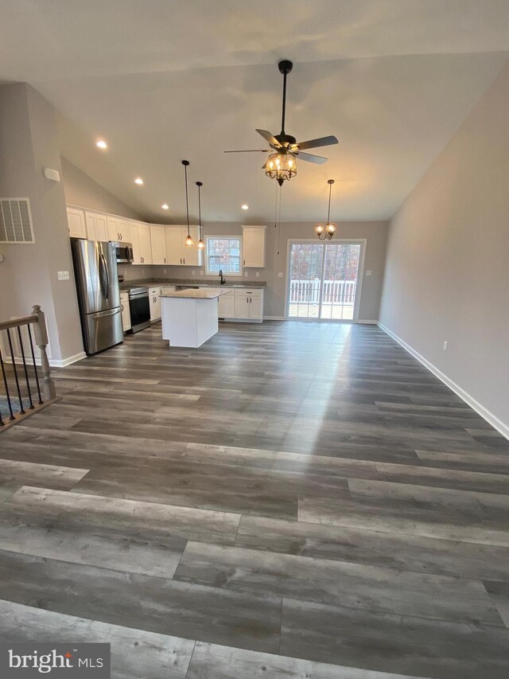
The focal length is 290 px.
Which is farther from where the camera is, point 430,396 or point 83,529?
point 430,396

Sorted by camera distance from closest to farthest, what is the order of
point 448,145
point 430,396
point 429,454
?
point 429,454 → point 430,396 → point 448,145

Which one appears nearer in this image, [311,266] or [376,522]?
[376,522]

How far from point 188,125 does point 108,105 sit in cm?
105

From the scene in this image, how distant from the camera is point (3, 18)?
2.64m

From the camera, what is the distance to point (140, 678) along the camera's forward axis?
3.50 ft

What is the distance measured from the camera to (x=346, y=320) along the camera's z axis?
7.89 m

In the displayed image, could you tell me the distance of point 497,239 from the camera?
2.97m

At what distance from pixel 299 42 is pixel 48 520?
441 centimetres

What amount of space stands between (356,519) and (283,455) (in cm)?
71

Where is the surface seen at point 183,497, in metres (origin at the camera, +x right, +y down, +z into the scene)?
(-0.47, 1.03, 1.91)

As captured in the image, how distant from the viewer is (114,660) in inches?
44.2

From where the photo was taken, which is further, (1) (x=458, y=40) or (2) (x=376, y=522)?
(1) (x=458, y=40)

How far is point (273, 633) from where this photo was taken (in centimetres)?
121

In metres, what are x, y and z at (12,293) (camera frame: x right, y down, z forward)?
(-3.29, -0.63, 3.96)

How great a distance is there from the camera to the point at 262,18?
257 centimetres

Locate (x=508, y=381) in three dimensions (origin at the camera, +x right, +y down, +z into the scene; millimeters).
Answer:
(2363, 392, 2715)

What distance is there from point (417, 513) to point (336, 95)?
14.5ft

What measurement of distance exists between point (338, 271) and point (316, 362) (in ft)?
12.9

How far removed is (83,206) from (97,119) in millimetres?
1854

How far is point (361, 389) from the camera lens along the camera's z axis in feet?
11.8

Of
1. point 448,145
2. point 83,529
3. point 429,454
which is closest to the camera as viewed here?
point 83,529

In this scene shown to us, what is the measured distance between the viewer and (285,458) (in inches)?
90.7
